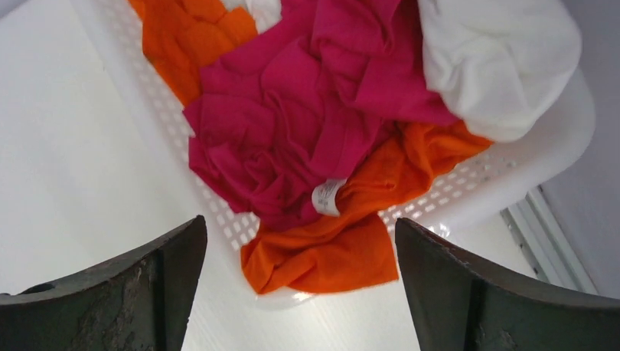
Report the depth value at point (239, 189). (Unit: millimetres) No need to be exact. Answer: approx. 235 millimeters
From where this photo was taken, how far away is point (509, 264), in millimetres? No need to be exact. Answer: approx. 316 millimeters
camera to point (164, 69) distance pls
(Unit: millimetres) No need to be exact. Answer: approx. 247 millimeters
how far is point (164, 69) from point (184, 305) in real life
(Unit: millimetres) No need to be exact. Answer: approx. 191 millimeters
